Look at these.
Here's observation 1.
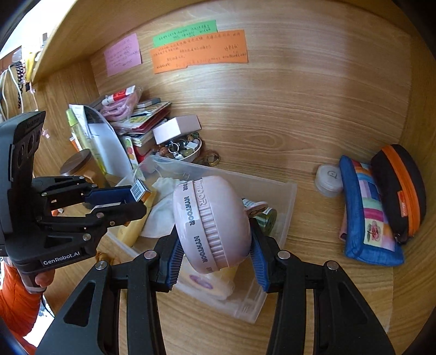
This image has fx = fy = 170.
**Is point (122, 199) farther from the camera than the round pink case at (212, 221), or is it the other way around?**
Point (122, 199)

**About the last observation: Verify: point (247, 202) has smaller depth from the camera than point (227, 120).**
Yes

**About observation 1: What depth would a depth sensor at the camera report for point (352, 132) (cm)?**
21.9 cm

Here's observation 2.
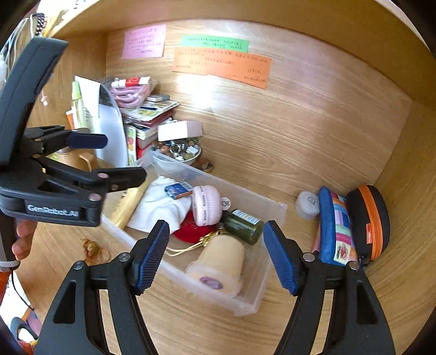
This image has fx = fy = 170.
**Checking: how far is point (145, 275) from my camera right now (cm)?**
6.7 cm

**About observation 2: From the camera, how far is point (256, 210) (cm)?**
26.4 cm

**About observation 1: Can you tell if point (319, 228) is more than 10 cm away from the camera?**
Yes

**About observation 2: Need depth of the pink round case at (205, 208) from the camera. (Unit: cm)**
22.8 cm

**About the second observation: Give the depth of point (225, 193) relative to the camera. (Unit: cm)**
27.3 cm

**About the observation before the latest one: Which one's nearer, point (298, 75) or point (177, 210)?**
Point (177, 210)

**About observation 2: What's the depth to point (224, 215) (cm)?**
26.2 cm

